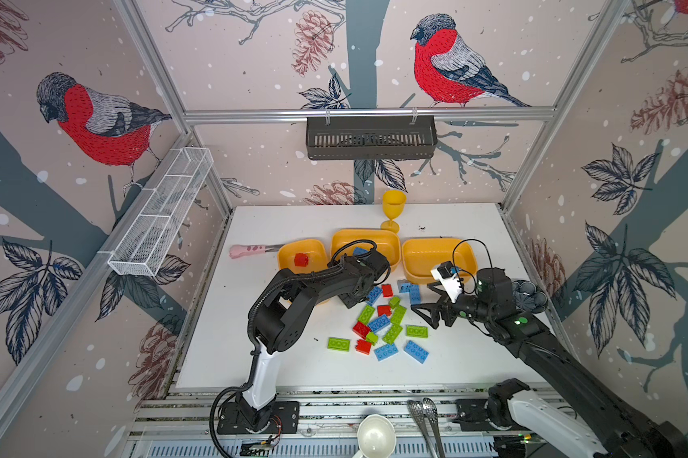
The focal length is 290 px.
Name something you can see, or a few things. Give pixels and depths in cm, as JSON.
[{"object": "red lego brick", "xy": [364, 346], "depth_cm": 86.5}, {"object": "red lego brick hollow", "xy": [362, 330], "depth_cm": 88.4}, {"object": "yellow plastic goblet", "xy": [393, 201], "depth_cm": 107.0}, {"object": "small green lego cube", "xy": [372, 338], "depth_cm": 86.6}, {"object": "white wire mesh basket", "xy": [173, 195], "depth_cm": 85.0}, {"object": "green long lego brick", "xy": [390, 336], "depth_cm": 87.2}]
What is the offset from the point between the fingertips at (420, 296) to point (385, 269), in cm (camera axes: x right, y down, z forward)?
-8.8, -6.7, 4.1
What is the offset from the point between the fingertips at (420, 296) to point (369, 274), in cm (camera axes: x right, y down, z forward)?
-14.0, -6.7, -5.9
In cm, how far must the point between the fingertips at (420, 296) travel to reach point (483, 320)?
17.2
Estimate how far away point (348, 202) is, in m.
1.284
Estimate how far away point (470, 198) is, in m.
1.260
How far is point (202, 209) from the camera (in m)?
1.129
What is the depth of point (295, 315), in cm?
51.8
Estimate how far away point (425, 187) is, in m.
1.236
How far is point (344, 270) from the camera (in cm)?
66.6
